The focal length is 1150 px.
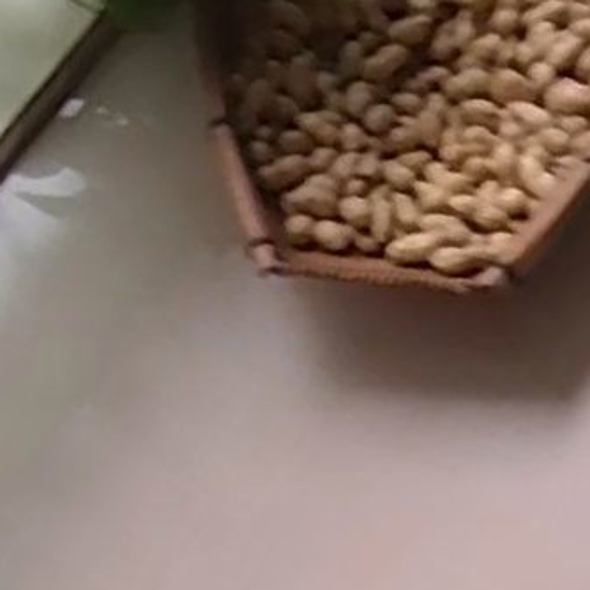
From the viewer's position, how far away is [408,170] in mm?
671

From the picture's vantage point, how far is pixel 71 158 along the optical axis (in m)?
1.054

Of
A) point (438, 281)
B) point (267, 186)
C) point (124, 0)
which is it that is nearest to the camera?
point (438, 281)

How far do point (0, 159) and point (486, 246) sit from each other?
0.319 metres

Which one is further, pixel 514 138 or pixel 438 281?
pixel 514 138

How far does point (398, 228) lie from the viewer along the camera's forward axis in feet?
2.127

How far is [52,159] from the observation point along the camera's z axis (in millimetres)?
1045

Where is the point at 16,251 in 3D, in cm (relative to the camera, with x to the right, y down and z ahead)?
(-24.6, -3.7, 106.8)

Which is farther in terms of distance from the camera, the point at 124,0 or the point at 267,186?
the point at 124,0

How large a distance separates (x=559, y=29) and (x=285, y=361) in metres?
0.259

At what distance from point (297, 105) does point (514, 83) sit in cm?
13.1

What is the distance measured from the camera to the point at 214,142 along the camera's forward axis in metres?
0.648

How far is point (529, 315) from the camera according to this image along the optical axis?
66.2 centimetres

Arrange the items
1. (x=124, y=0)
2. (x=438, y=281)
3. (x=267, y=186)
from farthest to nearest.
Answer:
(x=124, y=0)
(x=267, y=186)
(x=438, y=281)

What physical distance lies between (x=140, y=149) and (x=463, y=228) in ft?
1.292

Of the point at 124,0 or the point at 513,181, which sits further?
the point at 124,0

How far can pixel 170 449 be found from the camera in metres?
0.716

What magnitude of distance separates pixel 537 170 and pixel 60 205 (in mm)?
535

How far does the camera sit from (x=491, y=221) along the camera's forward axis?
0.645 metres

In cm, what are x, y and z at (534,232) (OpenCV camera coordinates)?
(12.8, -3.4, 61.5)

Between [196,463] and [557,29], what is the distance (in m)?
0.342

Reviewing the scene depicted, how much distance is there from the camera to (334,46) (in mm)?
724

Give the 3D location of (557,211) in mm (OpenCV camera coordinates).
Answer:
(141, -45, 615)
